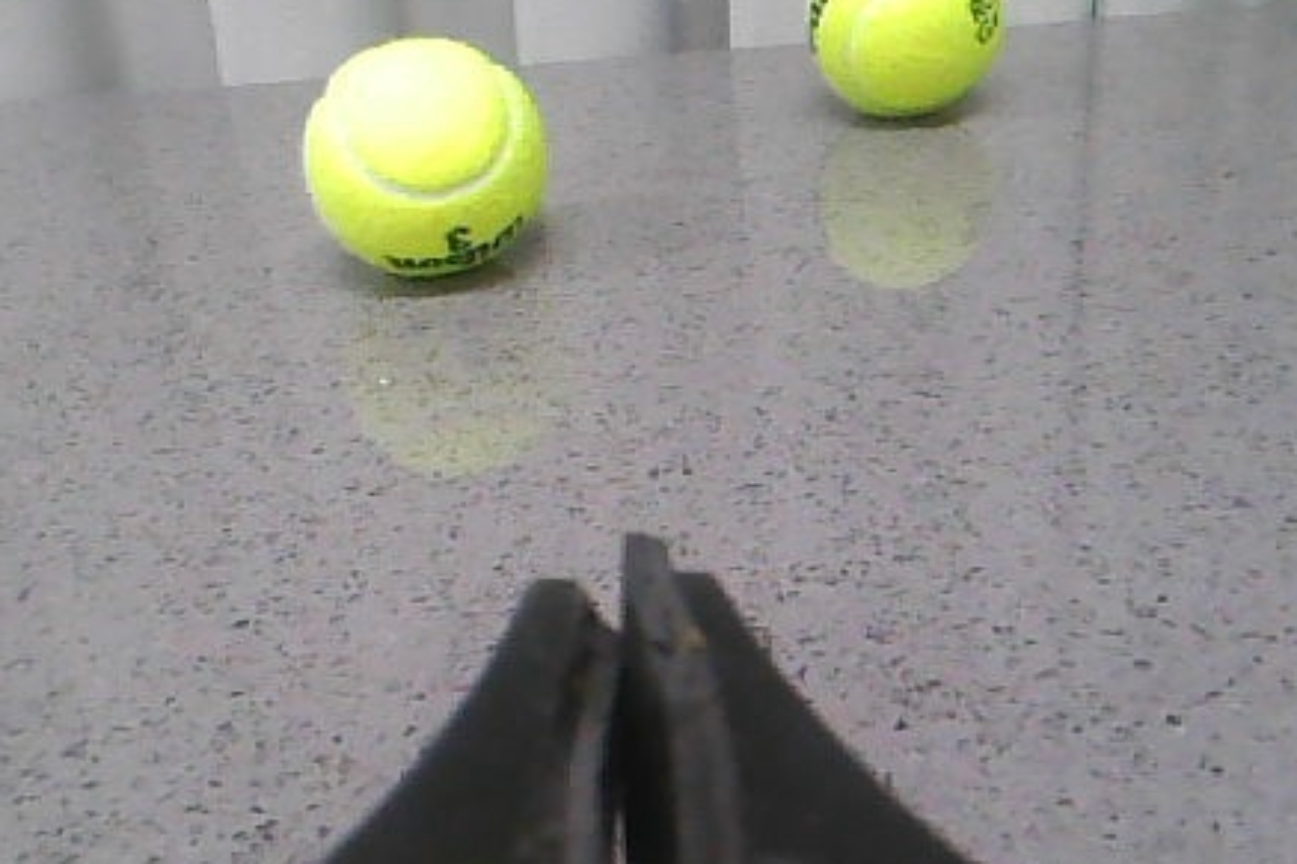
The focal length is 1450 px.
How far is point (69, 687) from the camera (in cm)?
25.6
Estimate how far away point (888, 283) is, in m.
0.390
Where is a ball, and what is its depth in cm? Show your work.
Position in the image: (422, 141)
Endpoints: (304, 158), (544, 158)
Size in the image = 544 - 304 = 240 px
Actual size ≈ 6.6 cm
Depth = focal length · actual size / size in the image = 1450 · 6.6 / 240 = 39.9 cm
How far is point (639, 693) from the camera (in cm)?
10.7
